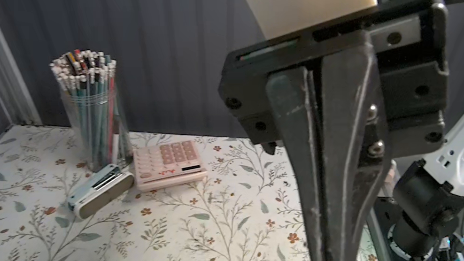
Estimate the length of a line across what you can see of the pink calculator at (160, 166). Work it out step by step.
Real size ≈ 11.7 cm
Opposite edges: (135, 170), (201, 161)
Size in the image = √((201 − 135)² + (170 − 161)²) = 67 px
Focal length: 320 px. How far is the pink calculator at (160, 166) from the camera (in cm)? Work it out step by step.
Distance from the camera = focal length × real size ÷ size in the image = 320 × 11.7 ÷ 67 = 55.9 cm
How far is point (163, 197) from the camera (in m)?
0.559
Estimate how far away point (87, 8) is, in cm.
57.6
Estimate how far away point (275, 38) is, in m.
0.153
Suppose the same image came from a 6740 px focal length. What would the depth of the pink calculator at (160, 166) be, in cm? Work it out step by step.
Distance from the camera = focal length × real size ÷ size in the image = 6740 × 11.7 ÷ 67 = 1177.0 cm
